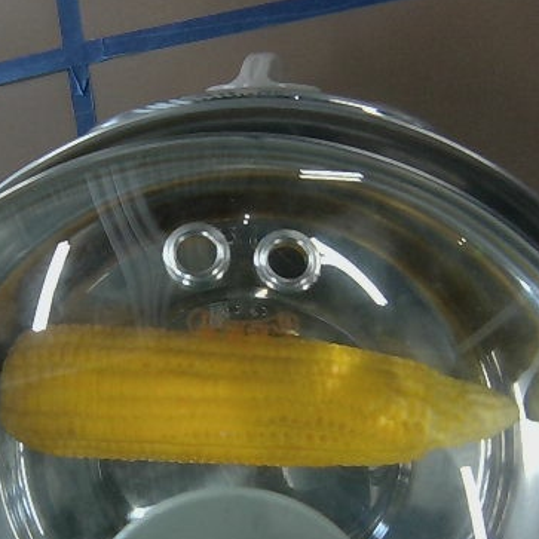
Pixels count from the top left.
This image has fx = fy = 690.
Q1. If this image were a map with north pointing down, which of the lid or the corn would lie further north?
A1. the corn

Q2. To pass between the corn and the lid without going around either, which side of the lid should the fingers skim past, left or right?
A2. left

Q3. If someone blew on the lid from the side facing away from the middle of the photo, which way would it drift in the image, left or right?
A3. right

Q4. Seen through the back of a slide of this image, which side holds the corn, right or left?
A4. right

